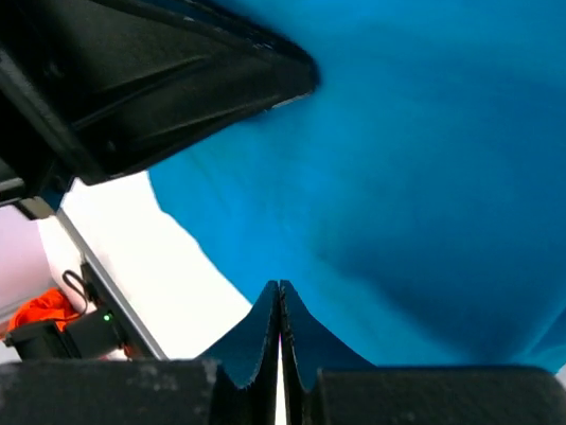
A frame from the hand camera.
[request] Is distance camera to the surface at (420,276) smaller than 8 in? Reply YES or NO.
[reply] YES
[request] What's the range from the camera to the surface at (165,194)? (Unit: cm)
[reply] 24.1 cm
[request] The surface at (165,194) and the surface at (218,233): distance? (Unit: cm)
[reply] 4.6 cm
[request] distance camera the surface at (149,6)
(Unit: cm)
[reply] 11.8 cm
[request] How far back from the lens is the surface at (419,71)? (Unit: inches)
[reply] 4.9 in
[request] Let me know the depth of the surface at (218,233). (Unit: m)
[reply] 0.218 m
